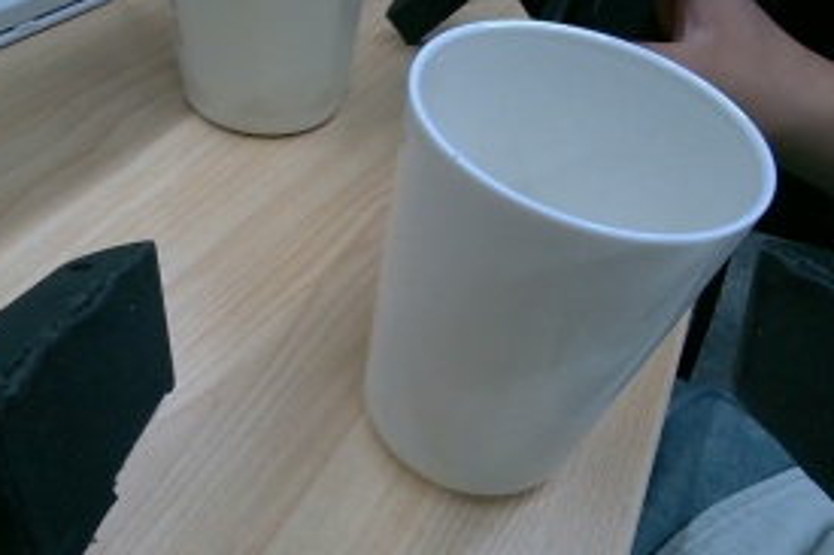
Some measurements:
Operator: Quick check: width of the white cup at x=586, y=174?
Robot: Around 0.06 meters
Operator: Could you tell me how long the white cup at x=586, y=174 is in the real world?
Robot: Around 0.11 meters
